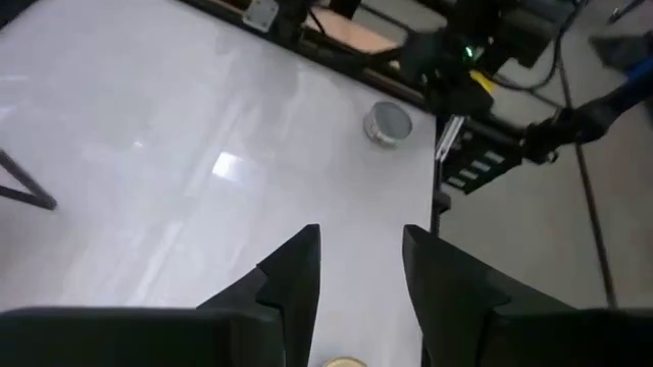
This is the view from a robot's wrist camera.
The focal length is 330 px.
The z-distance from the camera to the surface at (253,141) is 53.5 centimeters.
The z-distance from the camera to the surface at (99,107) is 47.4 centimeters.
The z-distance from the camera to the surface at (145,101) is 50.3 centimeters.
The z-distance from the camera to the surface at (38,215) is 38.9 centimeters.
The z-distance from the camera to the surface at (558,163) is 227.3 centimeters.
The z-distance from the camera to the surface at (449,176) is 86.6 centimeters.
